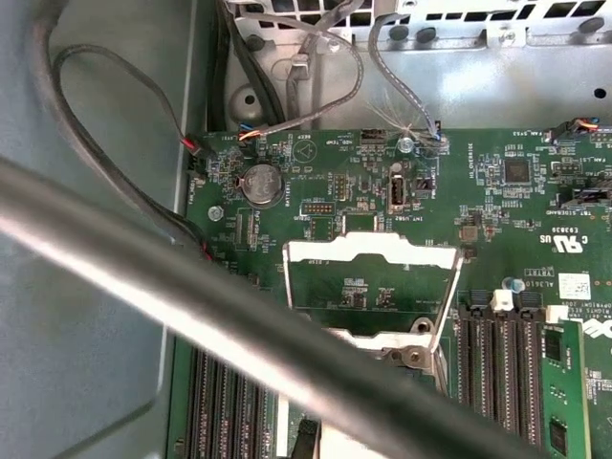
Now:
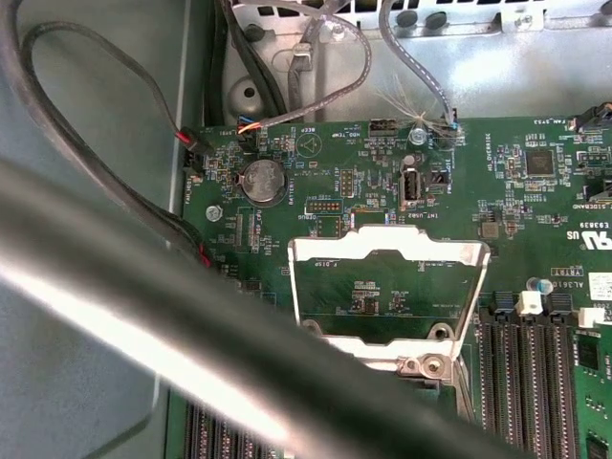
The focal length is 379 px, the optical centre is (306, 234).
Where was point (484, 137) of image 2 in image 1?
[467, 146]
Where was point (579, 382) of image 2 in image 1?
[545, 373]
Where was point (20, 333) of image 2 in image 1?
[47, 319]
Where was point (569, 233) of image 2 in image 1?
[542, 237]
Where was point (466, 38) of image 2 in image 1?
[453, 52]
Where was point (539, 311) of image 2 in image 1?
[510, 307]
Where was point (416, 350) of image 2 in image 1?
[399, 342]
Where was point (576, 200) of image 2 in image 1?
[549, 206]
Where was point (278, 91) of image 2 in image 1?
[277, 99]
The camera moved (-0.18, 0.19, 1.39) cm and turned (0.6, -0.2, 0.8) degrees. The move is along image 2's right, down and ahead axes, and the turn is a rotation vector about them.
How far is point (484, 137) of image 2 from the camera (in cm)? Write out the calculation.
Same point in image 1: (467, 146)
Lens distortion: small
Corrected for the turn = (467, 146) rotated by (-0.6, 0.2, -0.8) degrees = (467, 148)
Parallax in x = 467 − 484 = -17 px
Pixels from centre = 467 − 306 = 161 px
Depth = (focal length × move right − pixels from centre × move ahead) / parallax = (379 × (-0.18) − 161 × 1.39) / (-17) = (-68.22 − 223.79) / (-17) = -292.01 / (-17) = 17.2 cm
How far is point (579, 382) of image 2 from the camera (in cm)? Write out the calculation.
Same point in image 1: (545, 373)
Lens distortion: small
Corrected for the turn = (545, 373) rotated by (-0.6, 0.2, -0.8) degrees = (550, 374)
Parallax in x = 550 − 579 = -29 px
Pixels from centre = 550 − 306 = 244 px
Depth = (focal length × move right − pixels from centre × move ahead) / parallax = (379 × (-0.18) − 244 × 1.39) / (-29) = (-68.22 − 339.16) / (-29) = -407.38 / (-29) = 14.0 cm
